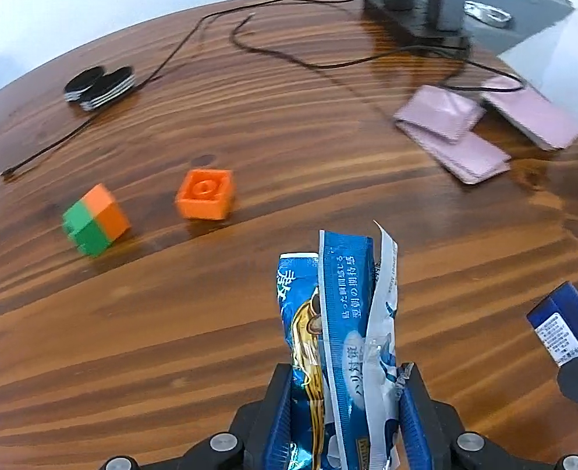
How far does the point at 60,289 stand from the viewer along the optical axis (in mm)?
233

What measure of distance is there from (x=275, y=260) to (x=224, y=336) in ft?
0.196

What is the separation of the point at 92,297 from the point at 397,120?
0.301 metres

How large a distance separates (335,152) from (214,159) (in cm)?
10.2

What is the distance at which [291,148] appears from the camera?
29.9cm

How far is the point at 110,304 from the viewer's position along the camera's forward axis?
0.223 m

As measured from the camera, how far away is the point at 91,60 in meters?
0.504

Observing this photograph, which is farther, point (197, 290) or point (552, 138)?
point (552, 138)

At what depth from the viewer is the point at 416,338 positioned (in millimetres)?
194

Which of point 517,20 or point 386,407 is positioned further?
point 517,20

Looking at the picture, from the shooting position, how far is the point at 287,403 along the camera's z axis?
0.308 ft

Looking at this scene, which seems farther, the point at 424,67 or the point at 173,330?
the point at 424,67

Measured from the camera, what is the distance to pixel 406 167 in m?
0.280

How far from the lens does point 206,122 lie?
1.099 feet

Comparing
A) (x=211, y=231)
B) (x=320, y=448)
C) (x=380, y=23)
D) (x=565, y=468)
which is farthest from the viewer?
(x=380, y=23)

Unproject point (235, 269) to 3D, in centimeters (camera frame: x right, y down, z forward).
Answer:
(-3.5, 2.2, 23.1)

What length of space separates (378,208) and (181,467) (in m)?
0.222

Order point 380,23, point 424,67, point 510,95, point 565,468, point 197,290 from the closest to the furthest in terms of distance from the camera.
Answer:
point 565,468
point 197,290
point 510,95
point 424,67
point 380,23

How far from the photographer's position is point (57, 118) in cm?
39.4

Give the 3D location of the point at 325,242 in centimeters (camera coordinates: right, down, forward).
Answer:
(1.1, 0.2, 11.1)

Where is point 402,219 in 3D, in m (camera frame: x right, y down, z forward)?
(0.081, -0.012, 0.248)

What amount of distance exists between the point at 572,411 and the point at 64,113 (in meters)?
0.613

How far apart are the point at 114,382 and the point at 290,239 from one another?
0.492ft
